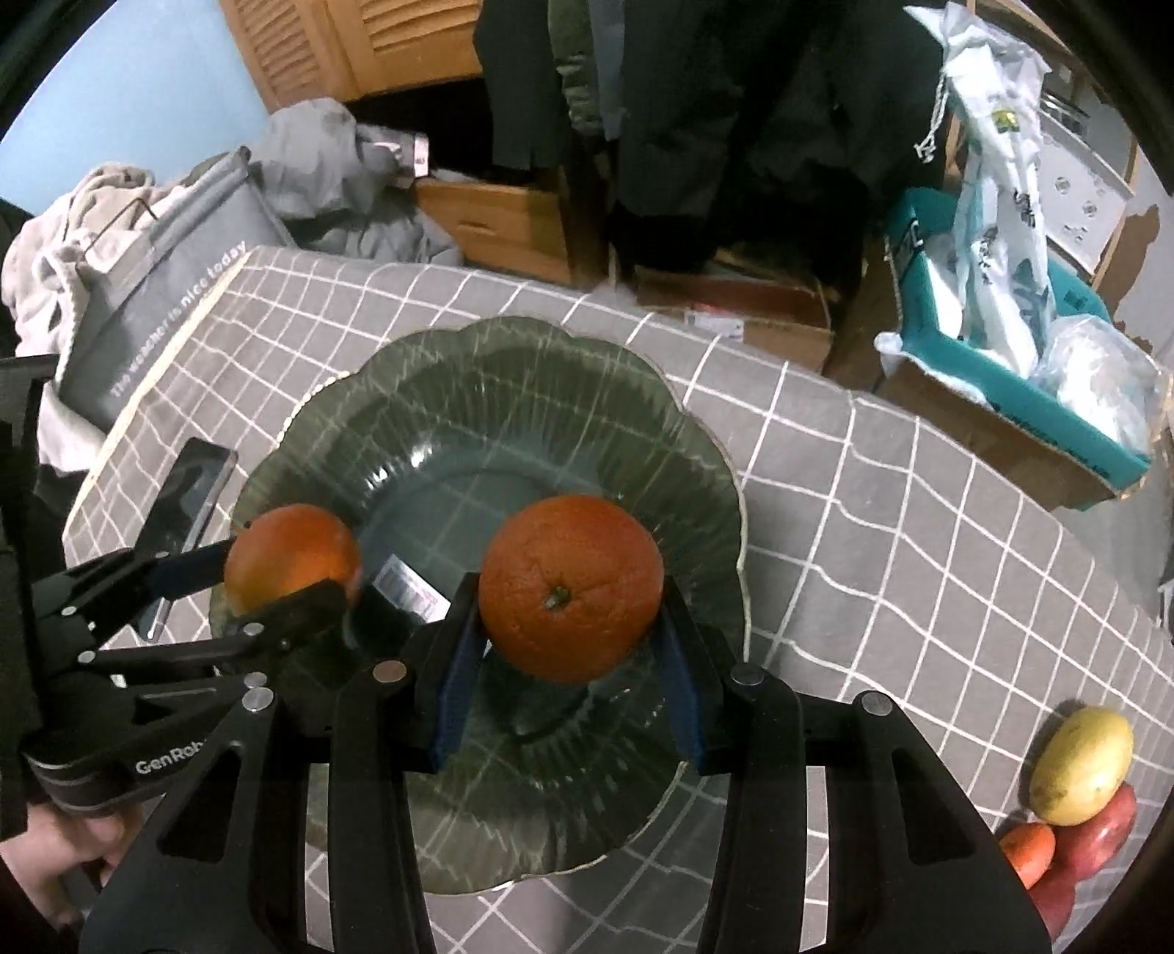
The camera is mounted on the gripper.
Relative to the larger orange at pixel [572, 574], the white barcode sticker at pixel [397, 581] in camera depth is farther.
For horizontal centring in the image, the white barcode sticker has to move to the right.
